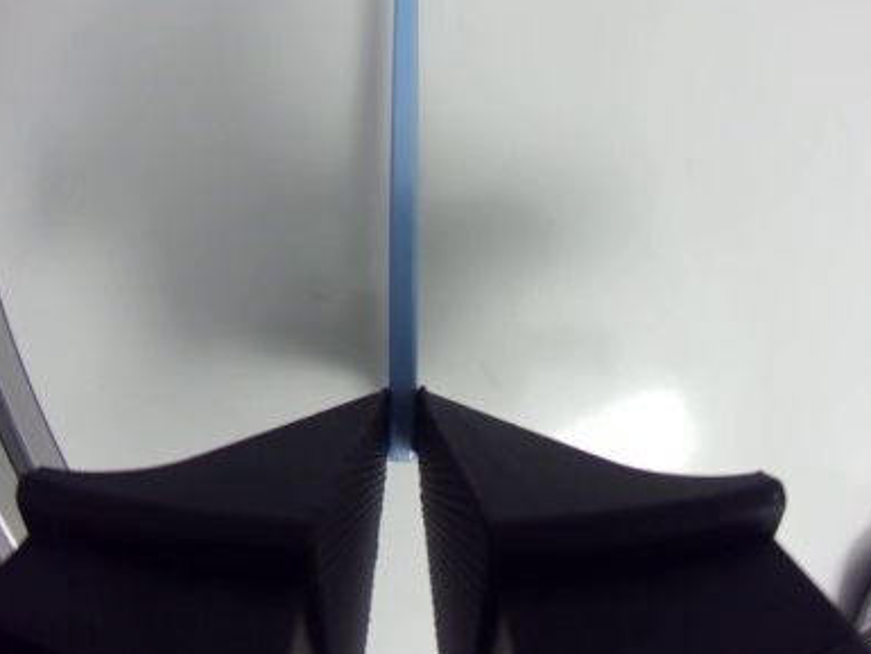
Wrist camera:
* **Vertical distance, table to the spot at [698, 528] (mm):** 88
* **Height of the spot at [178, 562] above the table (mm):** 90
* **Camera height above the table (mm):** 130
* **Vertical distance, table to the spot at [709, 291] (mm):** 0
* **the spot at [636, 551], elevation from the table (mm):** 88
